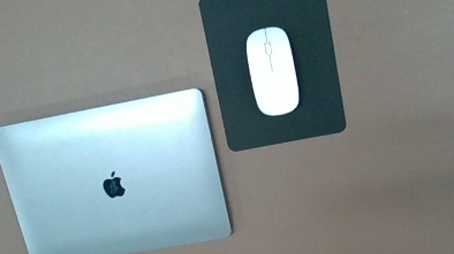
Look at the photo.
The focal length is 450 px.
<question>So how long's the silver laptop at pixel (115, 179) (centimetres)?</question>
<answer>30.2 centimetres</answer>
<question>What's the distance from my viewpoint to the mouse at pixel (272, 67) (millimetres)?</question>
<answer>577 millimetres</answer>
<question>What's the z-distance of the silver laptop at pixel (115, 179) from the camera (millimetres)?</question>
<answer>625 millimetres</answer>
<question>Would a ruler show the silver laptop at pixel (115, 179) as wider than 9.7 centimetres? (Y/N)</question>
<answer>Y</answer>
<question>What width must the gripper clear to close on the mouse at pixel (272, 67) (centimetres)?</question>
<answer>5.8 centimetres</answer>
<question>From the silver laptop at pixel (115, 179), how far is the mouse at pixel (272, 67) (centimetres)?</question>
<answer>26.8 centimetres</answer>
